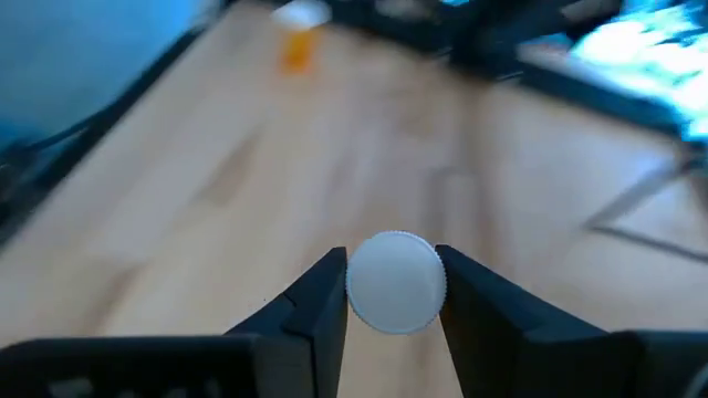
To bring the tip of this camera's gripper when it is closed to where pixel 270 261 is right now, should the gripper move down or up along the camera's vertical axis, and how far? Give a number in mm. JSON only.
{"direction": "down", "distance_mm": 32}

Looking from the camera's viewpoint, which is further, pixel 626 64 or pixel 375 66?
pixel 626 64

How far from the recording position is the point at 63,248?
25.9 centimetres

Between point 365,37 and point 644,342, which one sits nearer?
point 644,342

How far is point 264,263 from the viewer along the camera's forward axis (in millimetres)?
289

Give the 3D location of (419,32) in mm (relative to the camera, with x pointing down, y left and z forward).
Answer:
(-244, -86, 522)

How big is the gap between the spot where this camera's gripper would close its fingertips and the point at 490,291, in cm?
3.9

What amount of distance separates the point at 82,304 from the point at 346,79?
353mm

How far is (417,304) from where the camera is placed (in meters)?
0.089

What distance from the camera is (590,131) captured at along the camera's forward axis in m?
0.516

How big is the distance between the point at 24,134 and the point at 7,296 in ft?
0.487

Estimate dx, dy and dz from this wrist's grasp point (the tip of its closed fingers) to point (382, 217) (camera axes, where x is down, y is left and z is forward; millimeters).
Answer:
(-2, -10, 234)

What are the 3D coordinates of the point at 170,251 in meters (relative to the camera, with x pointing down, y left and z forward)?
(0.040, 0.147, 0.276)

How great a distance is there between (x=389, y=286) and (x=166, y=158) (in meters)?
0.303

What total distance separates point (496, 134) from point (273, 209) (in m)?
0.301

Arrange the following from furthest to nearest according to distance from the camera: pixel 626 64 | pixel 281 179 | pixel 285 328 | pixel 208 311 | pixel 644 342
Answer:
pixel 626 64
pixel 281 179
pixel 208 311
pixel 285 328
pixel 644 342

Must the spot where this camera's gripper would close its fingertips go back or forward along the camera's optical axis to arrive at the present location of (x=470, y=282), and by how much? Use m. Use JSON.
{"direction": "back", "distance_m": 0.030}

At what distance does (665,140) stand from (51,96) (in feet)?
2.592

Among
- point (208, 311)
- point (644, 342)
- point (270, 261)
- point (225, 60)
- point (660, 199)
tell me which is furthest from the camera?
point (660, 199)

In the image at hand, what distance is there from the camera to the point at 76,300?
0.242 metres

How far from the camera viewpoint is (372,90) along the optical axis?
1.481 ft

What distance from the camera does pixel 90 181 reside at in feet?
0.960

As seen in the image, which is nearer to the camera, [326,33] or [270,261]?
[270,261]

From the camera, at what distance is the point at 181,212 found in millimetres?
297

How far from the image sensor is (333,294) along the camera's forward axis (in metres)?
0.076

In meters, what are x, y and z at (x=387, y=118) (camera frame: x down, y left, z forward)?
(-0.096, -0.032, 0.428)

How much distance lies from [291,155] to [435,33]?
1.050 feet
